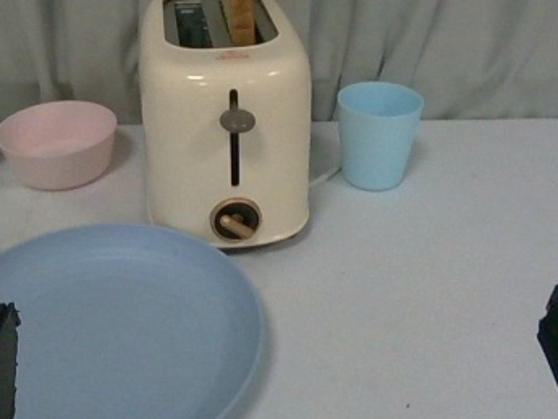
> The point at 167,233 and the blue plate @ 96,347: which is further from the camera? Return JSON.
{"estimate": "point at 167,233"}
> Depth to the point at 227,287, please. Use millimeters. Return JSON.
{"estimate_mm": 466}
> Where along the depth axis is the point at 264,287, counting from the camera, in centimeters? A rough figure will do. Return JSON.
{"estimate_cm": 50}
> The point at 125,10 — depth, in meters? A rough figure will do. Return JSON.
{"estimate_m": 0.61}
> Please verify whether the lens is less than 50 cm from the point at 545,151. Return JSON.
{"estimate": false}
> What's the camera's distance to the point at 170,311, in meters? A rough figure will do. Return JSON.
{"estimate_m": 0.46}
